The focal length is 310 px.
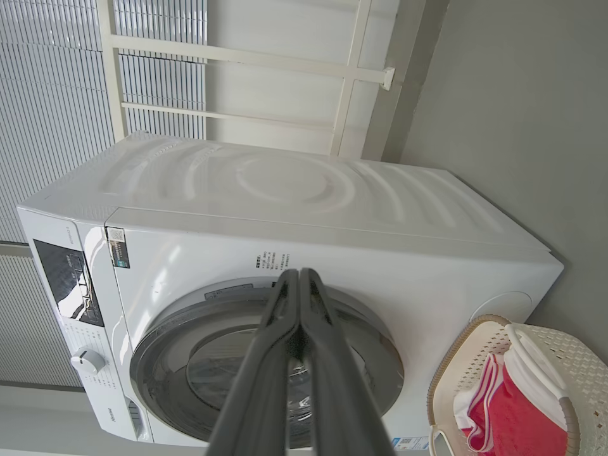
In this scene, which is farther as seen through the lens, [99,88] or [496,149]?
[99,88]

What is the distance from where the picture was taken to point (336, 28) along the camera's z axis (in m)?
1.20

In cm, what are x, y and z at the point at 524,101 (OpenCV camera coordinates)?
(43.7, -25.1, 64.8)

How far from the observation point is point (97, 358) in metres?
0.51

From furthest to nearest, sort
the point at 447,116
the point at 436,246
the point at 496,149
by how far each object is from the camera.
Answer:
1. the point at 447,116
2. the point at 496,149
3. the point at 436,246

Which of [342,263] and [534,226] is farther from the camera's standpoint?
[534,226]

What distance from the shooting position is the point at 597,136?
0.49 m

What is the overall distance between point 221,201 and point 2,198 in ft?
5.09

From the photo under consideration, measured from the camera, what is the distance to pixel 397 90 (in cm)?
114.2

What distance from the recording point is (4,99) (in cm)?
125.1

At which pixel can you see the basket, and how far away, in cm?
(595, 380), 37.7 cm

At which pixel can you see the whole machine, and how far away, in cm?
(290, 208), 54.0 cm

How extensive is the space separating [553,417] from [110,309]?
67.0 cm

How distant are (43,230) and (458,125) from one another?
94.5 cm

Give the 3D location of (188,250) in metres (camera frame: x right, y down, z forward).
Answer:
(-0.159, 0.032, 0.420)

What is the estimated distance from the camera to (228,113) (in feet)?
4.06

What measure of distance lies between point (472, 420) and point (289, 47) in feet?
4.09

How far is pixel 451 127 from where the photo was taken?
0.90 m

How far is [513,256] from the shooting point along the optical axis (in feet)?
1.66
